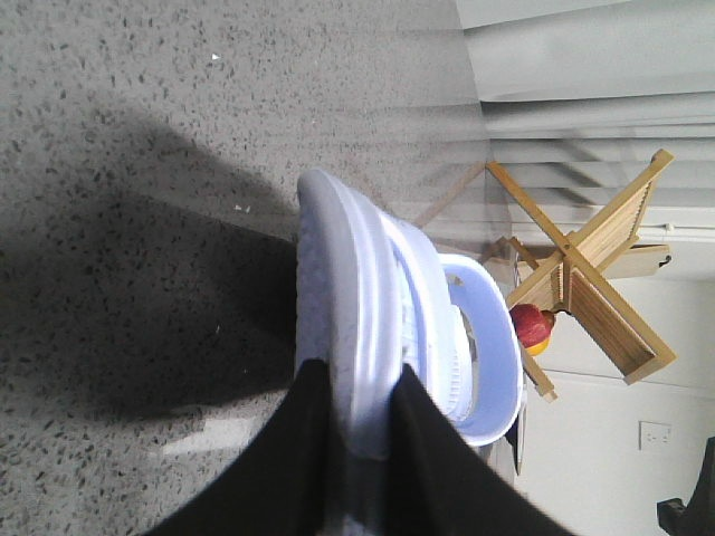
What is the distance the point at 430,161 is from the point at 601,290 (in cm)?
40.7

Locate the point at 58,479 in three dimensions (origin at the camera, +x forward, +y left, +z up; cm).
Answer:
(16.3, 8.8, -6.8)

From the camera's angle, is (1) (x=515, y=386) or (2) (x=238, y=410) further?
(2) (x=238, y=410)

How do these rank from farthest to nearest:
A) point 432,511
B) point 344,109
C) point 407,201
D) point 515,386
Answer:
point 407,201, point 344,109, point 515,386, point 432,511

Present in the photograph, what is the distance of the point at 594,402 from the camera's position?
1.721m

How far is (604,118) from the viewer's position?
0.863 m

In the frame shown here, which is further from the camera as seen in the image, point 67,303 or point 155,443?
point 155,443

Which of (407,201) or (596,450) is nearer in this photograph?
(407,201)

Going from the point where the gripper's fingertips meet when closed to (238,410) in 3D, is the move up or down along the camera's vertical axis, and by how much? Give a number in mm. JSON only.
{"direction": "down", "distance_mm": 42}

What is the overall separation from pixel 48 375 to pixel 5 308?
2.5 centimetres

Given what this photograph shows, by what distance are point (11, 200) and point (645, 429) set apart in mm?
1875

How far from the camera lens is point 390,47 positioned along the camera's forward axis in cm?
42.8

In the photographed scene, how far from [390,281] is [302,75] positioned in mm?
210

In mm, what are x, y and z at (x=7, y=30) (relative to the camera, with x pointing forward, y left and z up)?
(141, 89, 55)

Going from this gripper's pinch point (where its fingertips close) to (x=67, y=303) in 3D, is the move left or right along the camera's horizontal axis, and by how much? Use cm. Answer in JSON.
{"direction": "left", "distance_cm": 8.5}

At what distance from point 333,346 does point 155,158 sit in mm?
123

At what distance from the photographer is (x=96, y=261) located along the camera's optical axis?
172 mm

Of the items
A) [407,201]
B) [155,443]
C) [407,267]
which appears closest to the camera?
[407,267]

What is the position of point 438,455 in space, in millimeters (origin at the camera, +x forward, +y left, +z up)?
(79, -11, -30)

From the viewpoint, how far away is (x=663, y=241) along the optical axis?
134.2 cm

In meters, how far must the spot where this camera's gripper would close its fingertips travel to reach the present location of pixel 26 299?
0.097

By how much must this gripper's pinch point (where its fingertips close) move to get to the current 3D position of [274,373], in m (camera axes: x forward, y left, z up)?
(0.164, 0.042, -0.032)

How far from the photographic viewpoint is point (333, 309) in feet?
0.348

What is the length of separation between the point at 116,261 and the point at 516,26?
641mm

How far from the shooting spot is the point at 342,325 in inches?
4.04

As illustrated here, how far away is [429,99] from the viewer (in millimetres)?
550

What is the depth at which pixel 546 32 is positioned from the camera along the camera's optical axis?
0.685m
